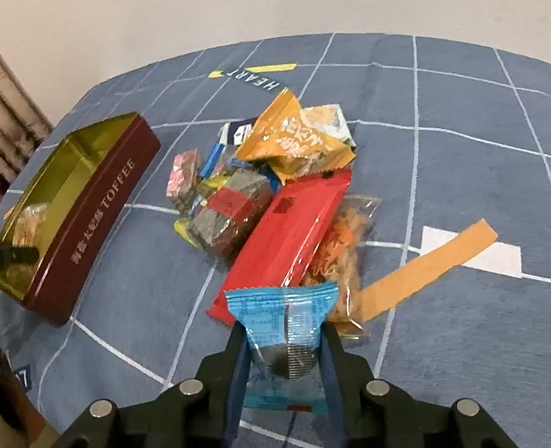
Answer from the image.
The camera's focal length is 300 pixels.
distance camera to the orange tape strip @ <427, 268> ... 165 mm.
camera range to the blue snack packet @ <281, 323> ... 107 mm.
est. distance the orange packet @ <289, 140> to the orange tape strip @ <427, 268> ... 131 mm.
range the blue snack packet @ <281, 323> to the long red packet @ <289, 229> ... 72 mm.
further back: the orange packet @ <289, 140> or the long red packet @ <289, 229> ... The orange packet.
